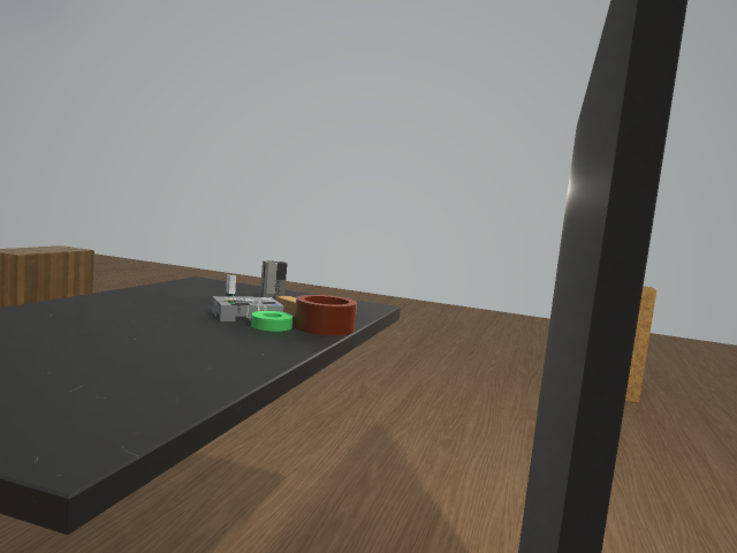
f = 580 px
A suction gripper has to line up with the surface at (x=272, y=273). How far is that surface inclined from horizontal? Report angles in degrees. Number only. 90
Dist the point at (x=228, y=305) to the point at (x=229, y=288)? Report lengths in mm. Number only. 139
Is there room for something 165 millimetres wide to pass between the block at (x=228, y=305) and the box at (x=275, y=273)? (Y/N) N
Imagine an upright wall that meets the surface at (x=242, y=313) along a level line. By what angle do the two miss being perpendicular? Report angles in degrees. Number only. 90
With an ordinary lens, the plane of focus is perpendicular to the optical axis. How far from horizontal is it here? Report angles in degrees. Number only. 83
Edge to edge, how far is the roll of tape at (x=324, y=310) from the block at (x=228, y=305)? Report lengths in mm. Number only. 27
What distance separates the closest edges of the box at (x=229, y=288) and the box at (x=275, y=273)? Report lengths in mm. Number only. 65
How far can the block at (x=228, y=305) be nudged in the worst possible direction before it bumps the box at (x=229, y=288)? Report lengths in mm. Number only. 57
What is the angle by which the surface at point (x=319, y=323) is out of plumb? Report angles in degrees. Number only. 0
